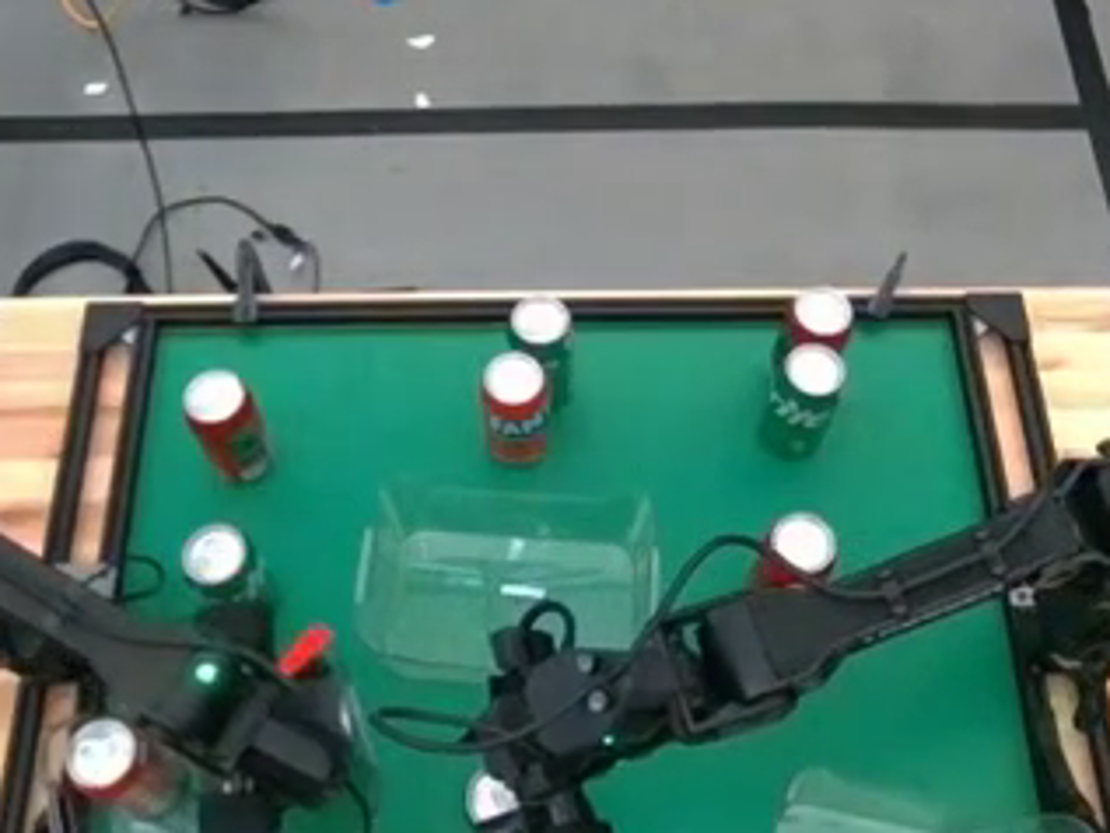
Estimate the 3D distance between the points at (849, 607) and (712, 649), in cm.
8.6
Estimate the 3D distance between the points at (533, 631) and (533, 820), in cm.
13.2
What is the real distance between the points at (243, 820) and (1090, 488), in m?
0.639
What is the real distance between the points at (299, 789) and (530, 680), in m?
0.175
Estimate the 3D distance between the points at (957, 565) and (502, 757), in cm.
30.0
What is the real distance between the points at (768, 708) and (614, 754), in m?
0.116
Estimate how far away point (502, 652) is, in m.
0.788
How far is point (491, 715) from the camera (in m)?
0.714
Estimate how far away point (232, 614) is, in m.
0.888
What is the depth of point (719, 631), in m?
0.686
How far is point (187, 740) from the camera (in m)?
0.691
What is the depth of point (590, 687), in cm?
65.2
